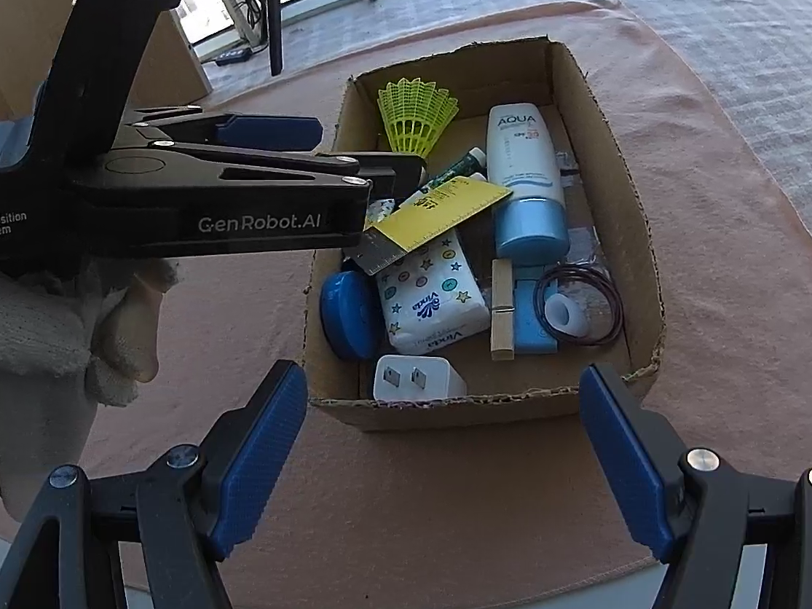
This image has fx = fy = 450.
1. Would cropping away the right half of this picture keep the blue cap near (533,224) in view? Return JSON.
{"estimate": "no"}
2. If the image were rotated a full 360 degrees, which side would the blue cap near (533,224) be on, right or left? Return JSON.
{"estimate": "right"}
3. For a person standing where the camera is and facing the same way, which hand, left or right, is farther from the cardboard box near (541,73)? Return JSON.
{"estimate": "left"}
